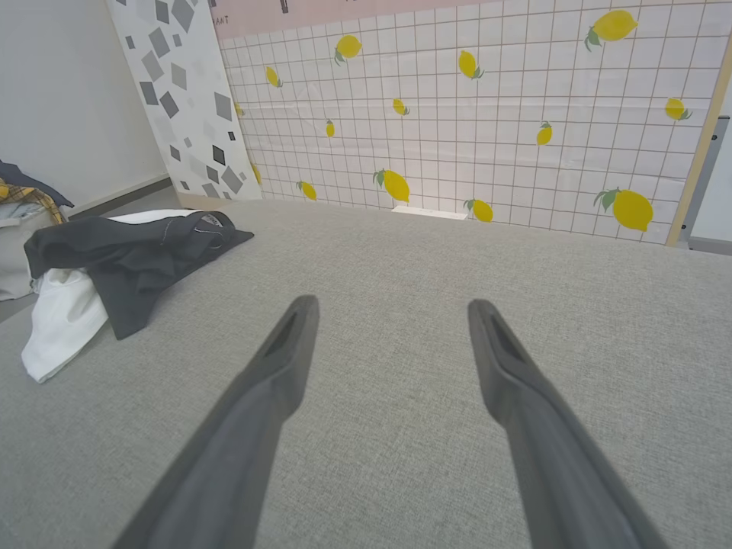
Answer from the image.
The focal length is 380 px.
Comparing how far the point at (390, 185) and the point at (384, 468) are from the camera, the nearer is the point at (384, 468).
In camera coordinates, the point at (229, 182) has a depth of 1.450 meters.
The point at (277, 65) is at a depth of 1.076 meters.
